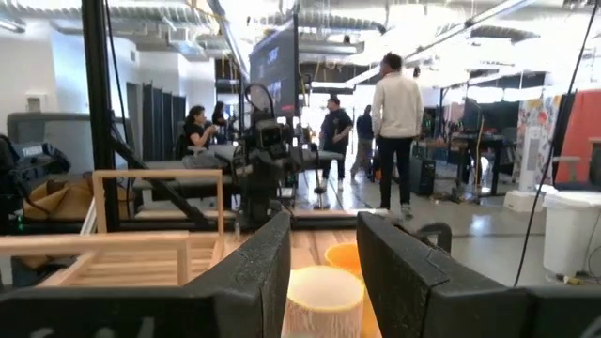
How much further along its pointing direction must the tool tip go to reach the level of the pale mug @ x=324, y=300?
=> 5.1 inches
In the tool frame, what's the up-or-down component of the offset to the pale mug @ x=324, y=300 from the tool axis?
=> down by 6.3 inches
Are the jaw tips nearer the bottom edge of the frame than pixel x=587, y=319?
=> no
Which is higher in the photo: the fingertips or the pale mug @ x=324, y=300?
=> the fingertips
